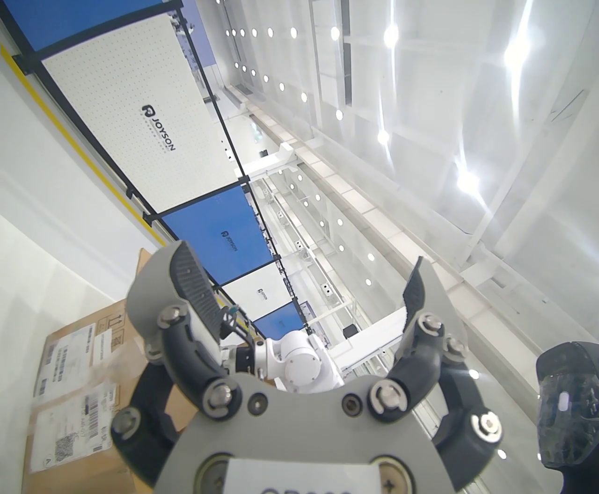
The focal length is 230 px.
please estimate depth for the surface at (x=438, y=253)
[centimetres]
569.1 cm
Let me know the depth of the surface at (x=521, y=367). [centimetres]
403.4 cm
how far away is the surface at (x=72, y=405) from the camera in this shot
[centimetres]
25.9 cm
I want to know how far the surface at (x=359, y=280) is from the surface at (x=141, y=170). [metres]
6.968 m
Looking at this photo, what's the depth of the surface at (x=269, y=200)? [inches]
369.4 in
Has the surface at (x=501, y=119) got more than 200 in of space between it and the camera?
No
